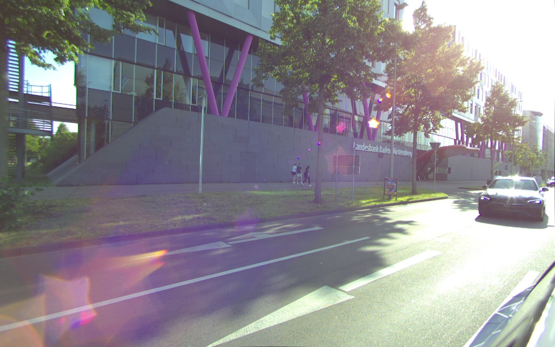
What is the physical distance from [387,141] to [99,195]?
3371cm

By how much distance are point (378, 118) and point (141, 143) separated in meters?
28.7

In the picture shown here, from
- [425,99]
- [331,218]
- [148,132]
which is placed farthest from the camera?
[148,132]

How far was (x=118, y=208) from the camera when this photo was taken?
9.23 m

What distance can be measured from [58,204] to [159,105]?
43.6 ft

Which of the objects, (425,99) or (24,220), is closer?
(24,220)

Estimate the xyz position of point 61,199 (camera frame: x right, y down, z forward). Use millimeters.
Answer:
(-7866, 1051, 10631)

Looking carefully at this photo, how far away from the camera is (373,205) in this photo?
41.1 feet

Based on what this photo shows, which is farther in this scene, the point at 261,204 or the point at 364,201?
the point at 364,201

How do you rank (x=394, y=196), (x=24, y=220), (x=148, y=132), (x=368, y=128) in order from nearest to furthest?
(x=24, y=220)
(x=394, y=196)
(x=148, y=132)
(x=368, y=128)

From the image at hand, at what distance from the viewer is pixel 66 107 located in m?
32.9

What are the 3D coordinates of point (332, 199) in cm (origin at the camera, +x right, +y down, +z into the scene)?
(289, 135, 1404)

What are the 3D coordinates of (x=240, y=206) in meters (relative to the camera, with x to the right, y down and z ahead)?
(-1.26, 1.30, 10.70)

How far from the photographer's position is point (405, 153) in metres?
40.8

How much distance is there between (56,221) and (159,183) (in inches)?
456

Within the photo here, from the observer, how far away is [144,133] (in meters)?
18.1

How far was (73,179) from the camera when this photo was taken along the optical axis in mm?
15898

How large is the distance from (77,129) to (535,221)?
2305 cm

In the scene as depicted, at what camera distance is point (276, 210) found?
987 cm

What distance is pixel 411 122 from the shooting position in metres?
18.9

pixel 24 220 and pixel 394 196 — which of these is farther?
pixel 394 196

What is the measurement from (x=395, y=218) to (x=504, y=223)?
295 cm

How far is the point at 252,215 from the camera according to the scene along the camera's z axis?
8.73 meters
